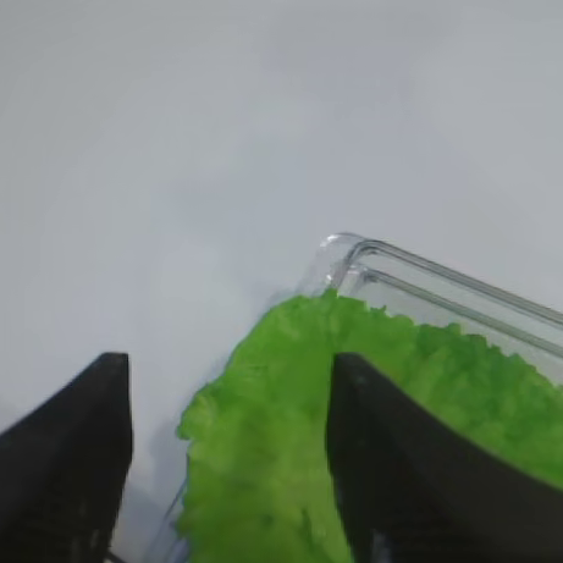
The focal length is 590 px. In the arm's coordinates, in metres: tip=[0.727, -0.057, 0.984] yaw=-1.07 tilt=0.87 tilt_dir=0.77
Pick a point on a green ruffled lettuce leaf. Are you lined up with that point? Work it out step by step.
Green ruffled lettuce leaf: at (266, 463)
Going straight down, the gripper lands at: (299, 454)
Error right in the picture ≈ -0.010 m
Error up in the picture ≈ -0.003 m
Picture right, in the arm's axes = (cos(yaw), sin(yaw)) = (cos(-1.07), sin(-1.07)) = (0.480, -0.877)
Picture up, in the arm's axes = (-sin(yaw), cos(yaw)) = (0.877, 0.480)
Move = error right × picture right + error up × picture up = -0.010 × (0.480, -0.877) + (-0.003) × (0.877, 0.480) = (-0.007, 0.007) m
Target = tip + move = (0.727, -0.057) + (-0.007, 0.007) = (0.720, -0.050) m
Length of the move = √((-0.007)² + 0.007²) = 0.010 m
Lined up (within 0.02 m)? 0.010 < 0.02, so yes
